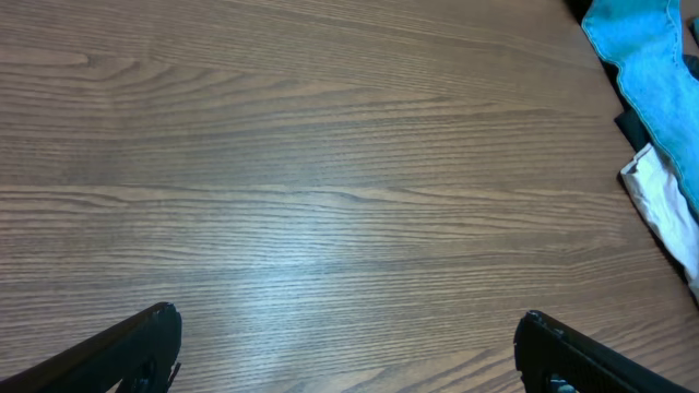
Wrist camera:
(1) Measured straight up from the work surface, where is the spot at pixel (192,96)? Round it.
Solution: About 0 cm.
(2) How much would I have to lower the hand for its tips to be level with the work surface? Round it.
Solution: About 21 cm.
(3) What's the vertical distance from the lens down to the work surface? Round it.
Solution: About 30 cm.
